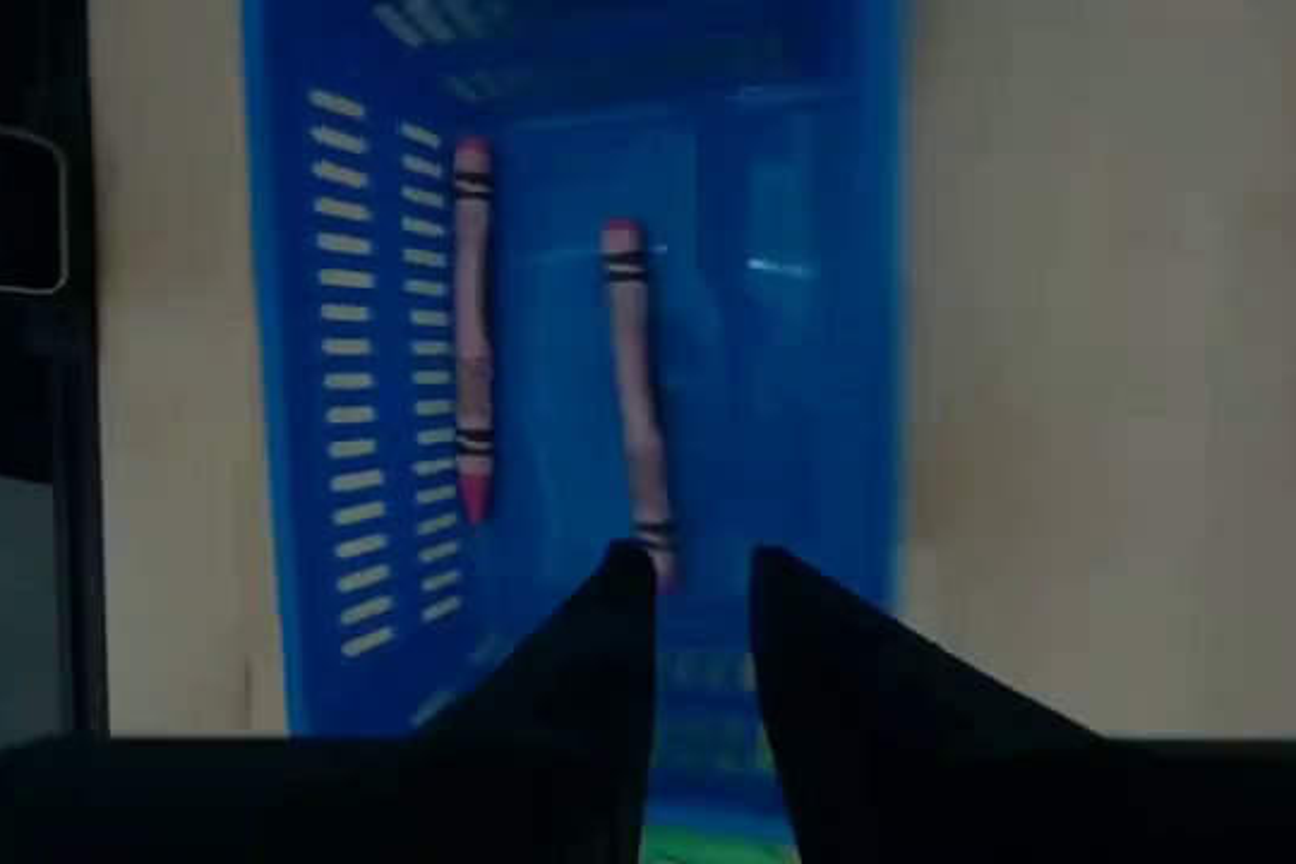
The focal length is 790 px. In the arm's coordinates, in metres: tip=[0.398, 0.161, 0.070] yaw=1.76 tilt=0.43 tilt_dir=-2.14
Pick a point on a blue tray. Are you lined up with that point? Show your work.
Blue tray: pixel (836, 286)
Where the gripper would land: (784, 496)
Error right in the picture ~ 0.011 m
Error up in the picture ~ 0.047 m
Picture right, in the arm's axes = (cos(yaw), sin(yaw)) = (cos(1.76), sin(1.76)) = (-0.188, 0.982)
Picture up, in the arm's axes = (-sin(yaw), cos(yaw)) = (-0.982, -0.188)
Move = error right * picture right + error up * picture up = 0.011 * (-0.188, 0.982) + 0.047 * (-0.982, -0.188) = (-0.048, 0.002) m
Goal = tip + move = (0.398, 0.161) + (-0.048, 0.002) = (0.350, 0.163) m
Length of the move = sqrt((-0.048)**2 + 0.002**2) = 0.048 m
Lined up (within 0.02 m)? 0.048 >= 0.02, so no
